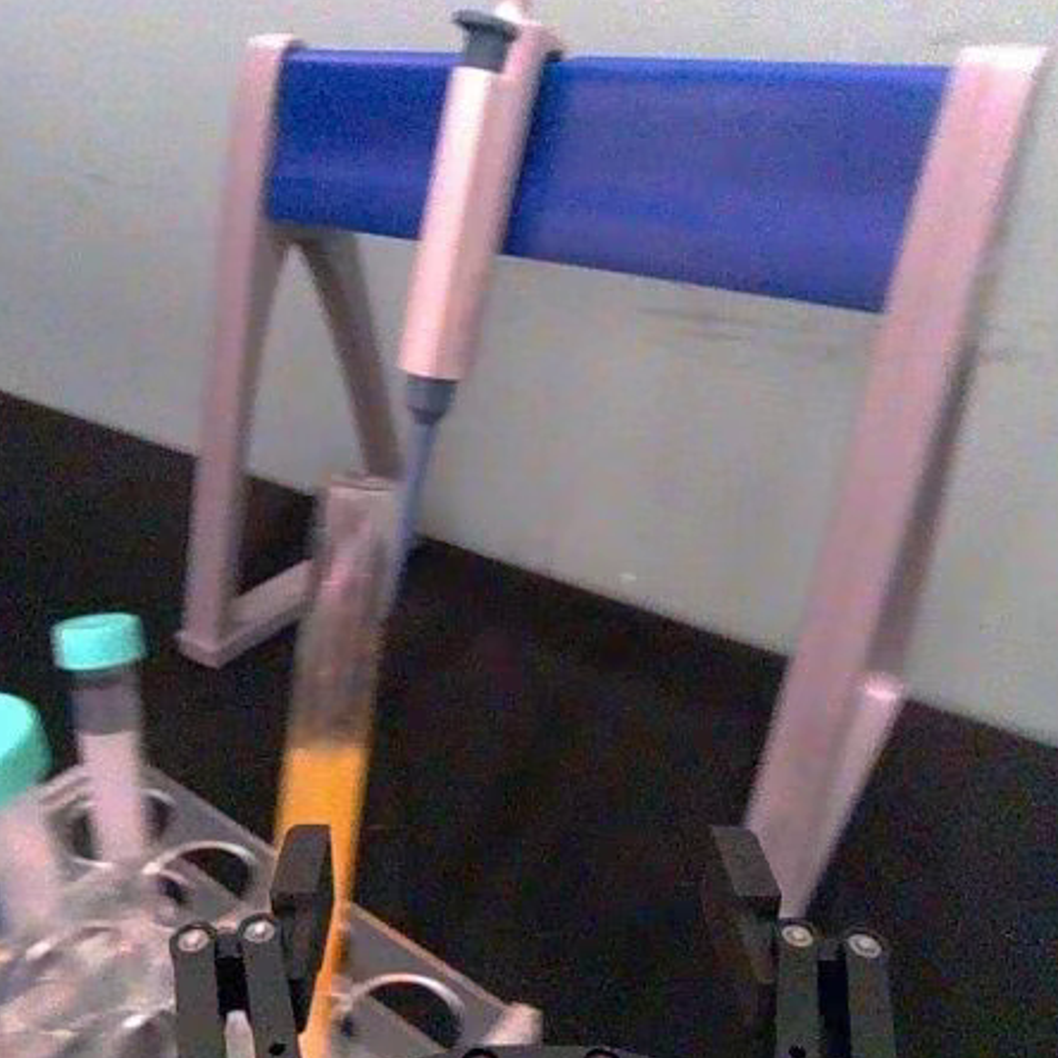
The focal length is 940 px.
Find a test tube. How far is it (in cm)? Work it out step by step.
Pixel: (98, 646)
Endpoints: (98, 616), (104, 859)
Size in pixels = √((104 - 98)² + (859 - 616)²) = 243 px
Physical size ≈ 7.1 cm
Distance = focal length · physical size / size in pixels = 940 · 7.1 / 243 = 27.5 cm
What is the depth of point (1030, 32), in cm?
32.6
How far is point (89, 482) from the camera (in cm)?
63.5
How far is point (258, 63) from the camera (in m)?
0.38
